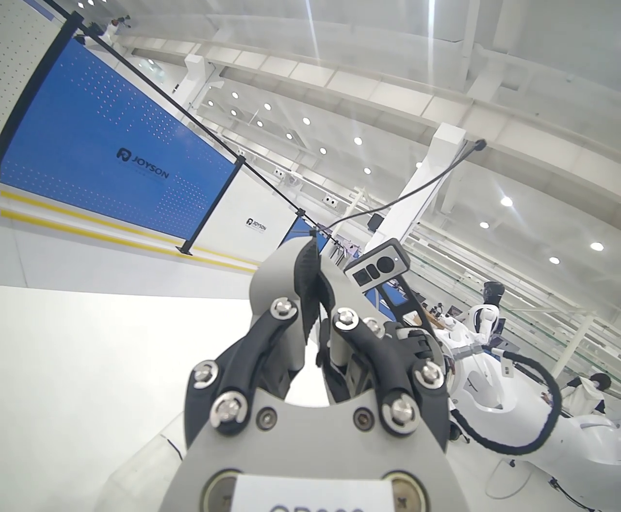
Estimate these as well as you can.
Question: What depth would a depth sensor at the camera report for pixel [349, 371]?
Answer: 0.09 m

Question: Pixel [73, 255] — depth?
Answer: 1.34 m

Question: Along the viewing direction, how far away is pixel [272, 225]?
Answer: 3.36 m

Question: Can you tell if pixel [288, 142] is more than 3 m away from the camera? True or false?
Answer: true

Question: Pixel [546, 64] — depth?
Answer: 3.14 m

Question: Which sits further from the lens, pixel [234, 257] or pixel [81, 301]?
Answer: pixel [234, 257]

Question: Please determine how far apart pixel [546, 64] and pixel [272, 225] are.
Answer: 4.99 m

